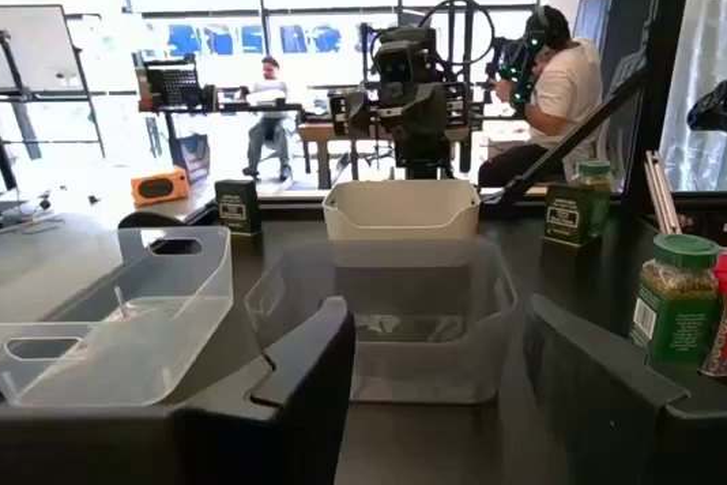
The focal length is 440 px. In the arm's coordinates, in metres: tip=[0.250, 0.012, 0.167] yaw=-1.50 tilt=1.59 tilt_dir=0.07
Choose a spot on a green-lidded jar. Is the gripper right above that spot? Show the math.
Green-lidded jar: at (674, 308)
Where the gripper would land: below the picture
Gap right in the picture ~ 0.213 m
Gap up in the picture ~ 0.223 m
Picture right, in the arm's axes = (cos(yaw), sin(yaw)) = (cos(-1.50), sin(-1.50)) = (0.071, -0.997)
Picture up, in the arm's axes = (-sin(yaw), cos(yaw)) = (0.997, 0.071)
Move = gap right * picture right + gap up * picture up = 0.213 * (0.071, -0.997) + 0.223 * (0.997, 0.071) = (0.237, -0.197) m
New position = tip + move = (0.250, 0.012) + (0.237, -0.197) = (0.487, -0.185) m
Distance to move = sqrt(0.237**2 + (-0.197)**2) = 0.308 m
Lined up (within 0.02 m)? 0.308 >= 0.02, so no
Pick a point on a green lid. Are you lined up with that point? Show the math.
Green lid: at (684, 251)
Where the gripper would land: below the picture
Gap right in the picture ~ 0.217 m
Gap up in the picture ~ 0.230 m
Picture right, in the arm's axes = (cos(yaw), sin(yaw)) = (cos(-1.50), sin(-1.50)) = (0.071, -0.997)
Picture up, in the arm's axes = (-sin(yaw), cos(yaw)) = (0.997, 0.071)
Move = gap right * picture right + gap up * picture up = 0.217 * (0.071, -0.997) + 0.230 * (0.997, 0.071) = (0.245, -0.200) m
New position = tip + move = (0.250, 0.012) + (0.245, -0.200) = (0.495, -0.188) m
Distance to move = sqrt(0.245**2 + (-0.200)**2) = 0.316 m
Lined up (within 0.02 m)? 0.316 >= 0.02, so no
